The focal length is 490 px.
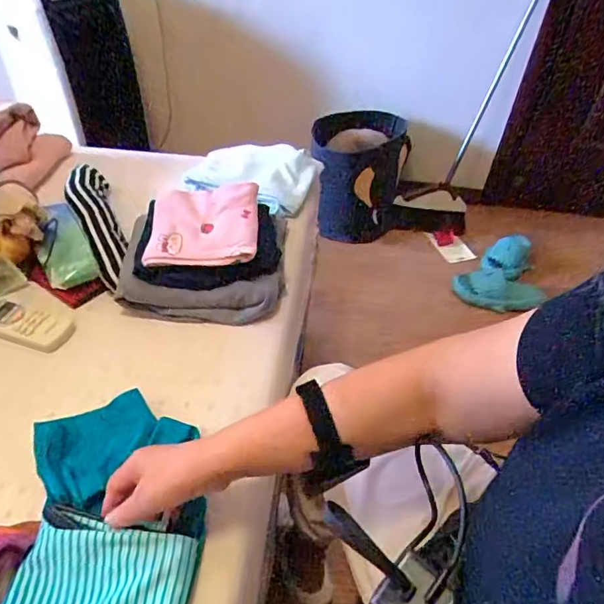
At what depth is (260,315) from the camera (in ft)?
2.31

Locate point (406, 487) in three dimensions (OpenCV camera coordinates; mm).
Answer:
(114, 204, 533)

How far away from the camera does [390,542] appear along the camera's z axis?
561mm

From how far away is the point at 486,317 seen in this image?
167.8 cm

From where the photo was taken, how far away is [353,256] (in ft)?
5.53

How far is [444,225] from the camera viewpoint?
6.514ft

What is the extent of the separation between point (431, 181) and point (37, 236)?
1513 mm

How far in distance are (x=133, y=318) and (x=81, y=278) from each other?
3.69 inches

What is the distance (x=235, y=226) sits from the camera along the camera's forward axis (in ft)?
2.36

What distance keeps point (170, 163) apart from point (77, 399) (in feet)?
1.99

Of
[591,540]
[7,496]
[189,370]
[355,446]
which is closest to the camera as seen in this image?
[591,540]

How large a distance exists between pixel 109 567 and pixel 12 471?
0.20 meters

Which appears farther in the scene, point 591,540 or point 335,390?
point 335,390

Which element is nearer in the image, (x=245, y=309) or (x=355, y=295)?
(x=245, y=309)

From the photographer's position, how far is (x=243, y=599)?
19.23 inches

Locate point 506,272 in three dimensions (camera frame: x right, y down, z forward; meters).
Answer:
(0.696, -0.102, 1.666)

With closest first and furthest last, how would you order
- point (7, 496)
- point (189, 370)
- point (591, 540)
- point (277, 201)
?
point (591, 540), point (7, 496), point (189, 370), point (277, 201)

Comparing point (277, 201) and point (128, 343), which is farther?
point (277, 201)

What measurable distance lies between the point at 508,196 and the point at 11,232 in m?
1.82

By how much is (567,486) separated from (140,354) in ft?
1.74

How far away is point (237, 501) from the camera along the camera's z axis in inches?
20.17

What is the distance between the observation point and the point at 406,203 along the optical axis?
74.20 inches

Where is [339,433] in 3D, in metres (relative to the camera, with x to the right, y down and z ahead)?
(0.033, 0.116, 0.428)
